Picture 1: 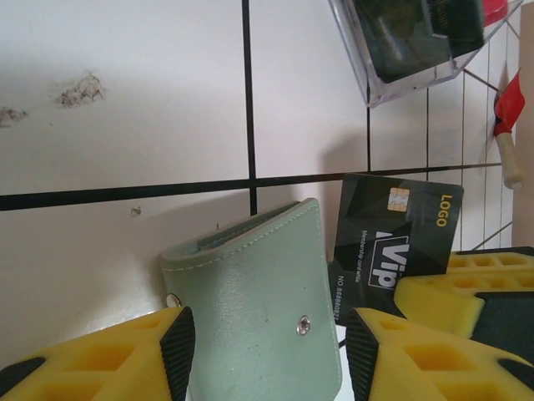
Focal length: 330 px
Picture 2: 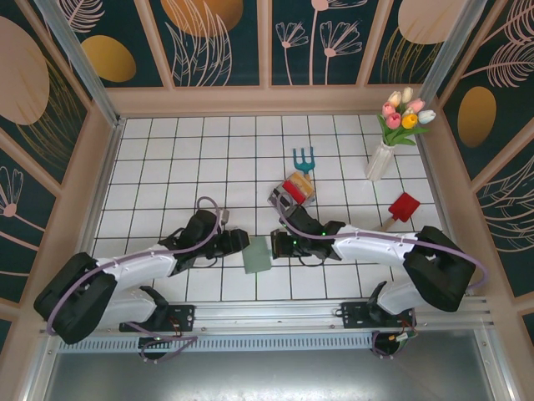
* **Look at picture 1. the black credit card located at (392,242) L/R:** Right
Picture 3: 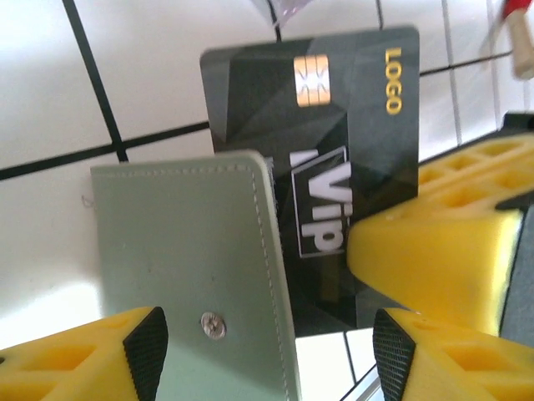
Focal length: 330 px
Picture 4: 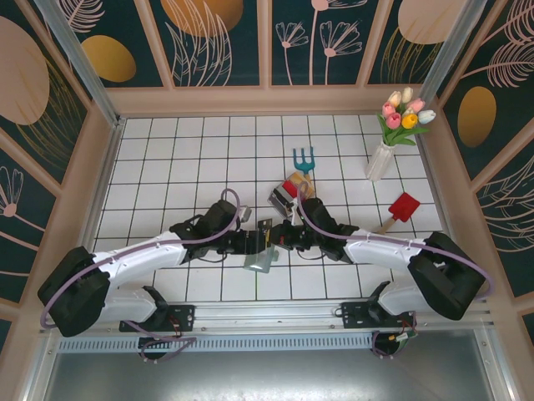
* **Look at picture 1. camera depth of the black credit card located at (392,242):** 16.3 cm
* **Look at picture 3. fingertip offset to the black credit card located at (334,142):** Right by 1.6 cm; up by 4.8 cm; forward by 1.5 cm
